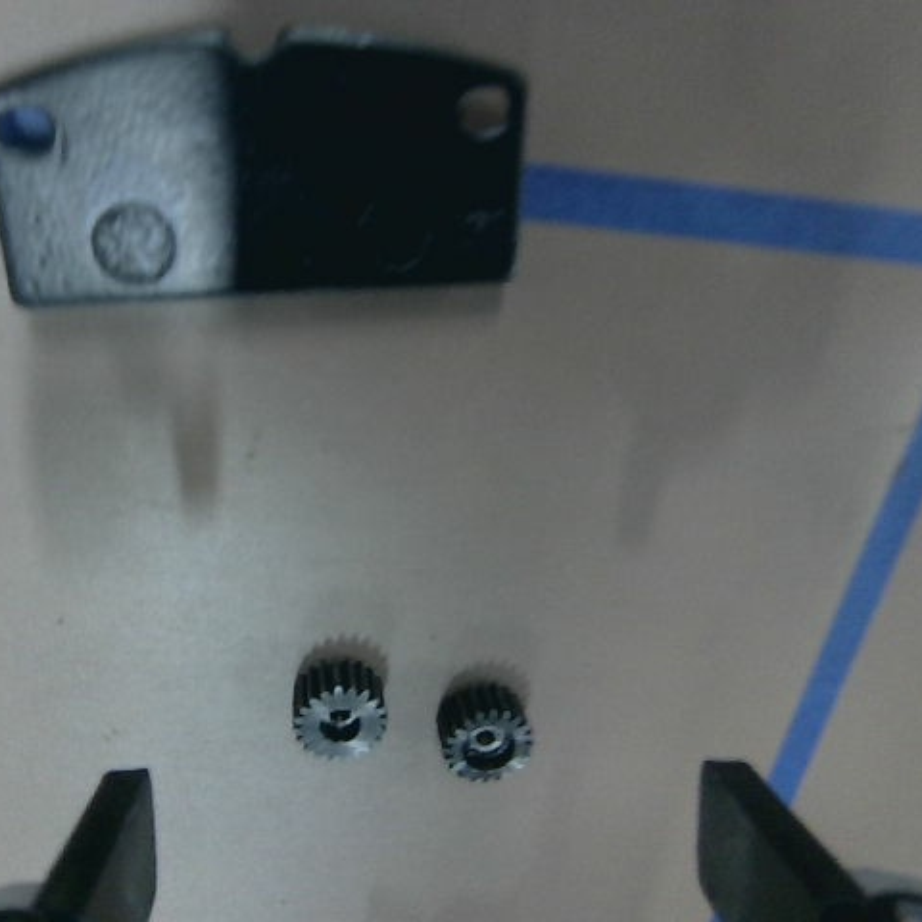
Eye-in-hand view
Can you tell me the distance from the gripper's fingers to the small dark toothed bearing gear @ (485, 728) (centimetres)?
5.3 centimetres.
